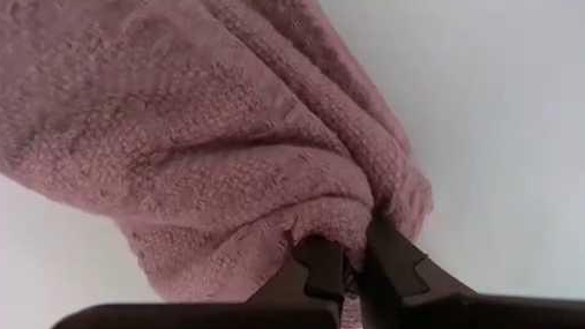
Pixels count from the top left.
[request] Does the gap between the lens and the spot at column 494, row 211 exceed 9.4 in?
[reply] No.
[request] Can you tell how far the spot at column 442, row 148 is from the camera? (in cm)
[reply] 12 cm.
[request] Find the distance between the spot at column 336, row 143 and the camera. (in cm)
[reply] 11 cm.
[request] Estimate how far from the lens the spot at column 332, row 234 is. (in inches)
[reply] 3 in.
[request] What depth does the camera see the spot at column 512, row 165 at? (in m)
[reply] 0.12 m.
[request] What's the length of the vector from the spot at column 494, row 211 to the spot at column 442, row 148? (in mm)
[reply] 31 mm.
